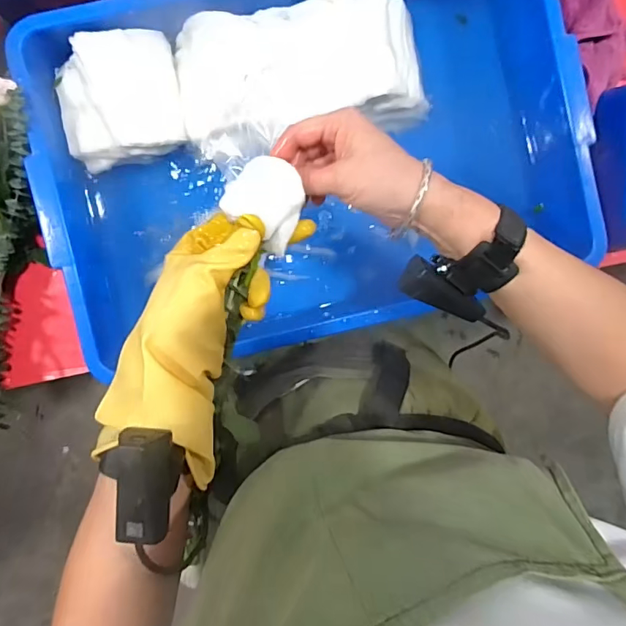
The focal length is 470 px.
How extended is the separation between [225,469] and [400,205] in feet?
0.988

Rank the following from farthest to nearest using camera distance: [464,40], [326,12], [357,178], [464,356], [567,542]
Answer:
[464,356] → [464,40] → [326,12] → [357,178] → [567,542]

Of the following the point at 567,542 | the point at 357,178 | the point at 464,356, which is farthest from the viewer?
the point at 464,356

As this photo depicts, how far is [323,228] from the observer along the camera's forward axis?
57.4cm

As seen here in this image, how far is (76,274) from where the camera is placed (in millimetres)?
487

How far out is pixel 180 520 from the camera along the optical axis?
36.8 centimetres

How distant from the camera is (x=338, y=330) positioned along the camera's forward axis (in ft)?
1.696

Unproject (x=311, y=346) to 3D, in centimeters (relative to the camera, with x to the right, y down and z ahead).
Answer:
(-0.2, 3.9, 61.6)

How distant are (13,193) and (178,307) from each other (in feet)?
1.025

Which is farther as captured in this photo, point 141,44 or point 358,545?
point 141,44

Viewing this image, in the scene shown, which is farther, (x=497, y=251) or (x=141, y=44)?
(x=141, y=44)

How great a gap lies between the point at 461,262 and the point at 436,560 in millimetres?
200

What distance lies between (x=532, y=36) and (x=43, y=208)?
577 millimetres

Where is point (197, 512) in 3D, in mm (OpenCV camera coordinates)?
(-116, 196, 488)

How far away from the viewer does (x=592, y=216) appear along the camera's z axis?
0.522m

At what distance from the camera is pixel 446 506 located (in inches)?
11.33

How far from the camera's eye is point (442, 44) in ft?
1.994

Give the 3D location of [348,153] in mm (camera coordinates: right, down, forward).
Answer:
(26, -120, 340)

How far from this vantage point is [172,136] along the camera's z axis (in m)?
0.509

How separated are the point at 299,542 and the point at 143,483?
0.102 meters

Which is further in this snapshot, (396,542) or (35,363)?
(35,363)

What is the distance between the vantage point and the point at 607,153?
589 mm

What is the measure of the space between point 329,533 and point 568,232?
0.462 metres
